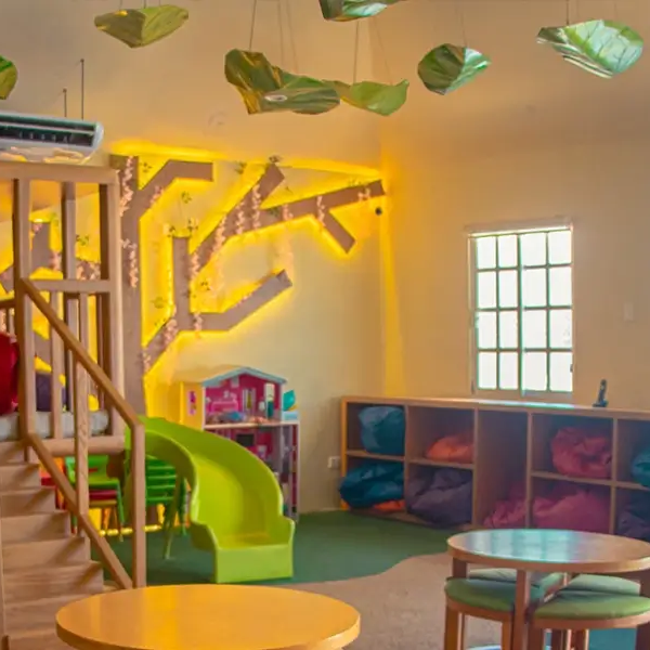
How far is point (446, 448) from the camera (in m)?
9.523
